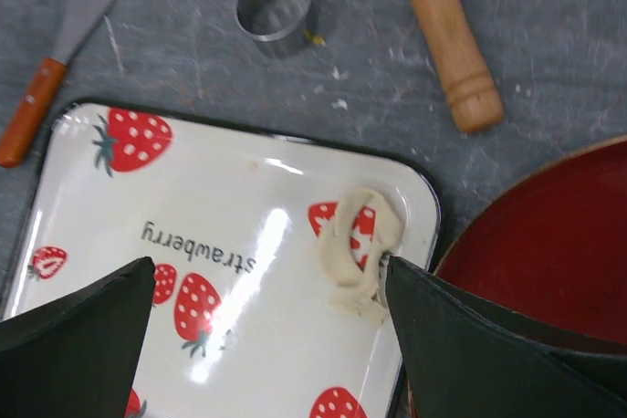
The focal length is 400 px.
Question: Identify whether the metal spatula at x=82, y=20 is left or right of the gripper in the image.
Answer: Left.

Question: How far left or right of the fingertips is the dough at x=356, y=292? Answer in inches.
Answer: 2.3 in to the right.

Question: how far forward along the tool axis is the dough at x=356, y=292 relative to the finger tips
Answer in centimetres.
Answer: 5.1 cm.

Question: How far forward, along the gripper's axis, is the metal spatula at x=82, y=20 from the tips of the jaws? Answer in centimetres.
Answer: 32.0 cm.

